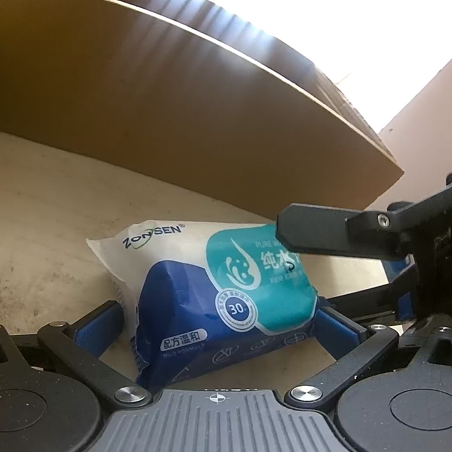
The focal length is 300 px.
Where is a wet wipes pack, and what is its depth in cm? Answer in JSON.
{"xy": [210, 296], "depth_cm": 11.7}
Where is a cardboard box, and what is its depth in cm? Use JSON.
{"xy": [84, 72], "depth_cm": 14.8}
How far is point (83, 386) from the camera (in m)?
0.061
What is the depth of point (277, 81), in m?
0.165
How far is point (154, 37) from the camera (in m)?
0.137
